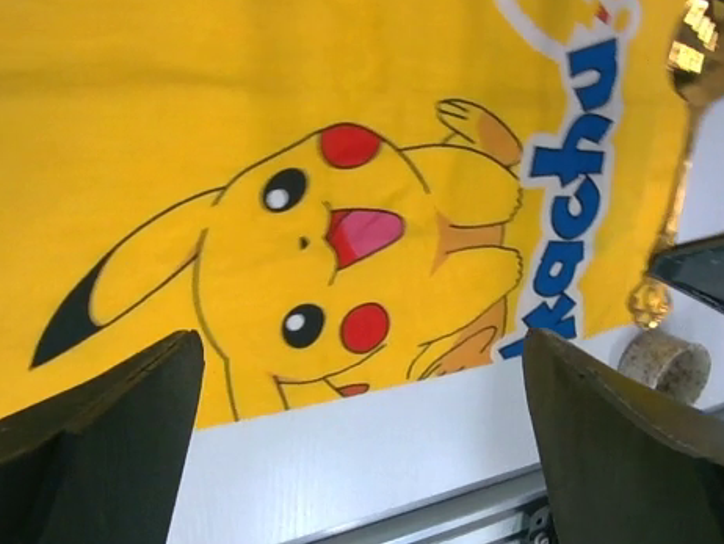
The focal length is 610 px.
Which is closer to the camera if you compare the point at (148, 533) and the point at (666, 187)? Answer: point at (148, 533)
In this picture, how far from the camera is the point at (560, 420)? Use cm. Just the number. Answer: 12.1
I need to know: is the point at (376, 276) over 20 cm from the camera? Answer: yes
Which is farther from the spot the photo was taken from, the point at (361, 206) or the point at (10, 282)? Answer: point at (361, 206)
depth of the point at (466, 265)
Use cm. Just the number. Answer: 41.7
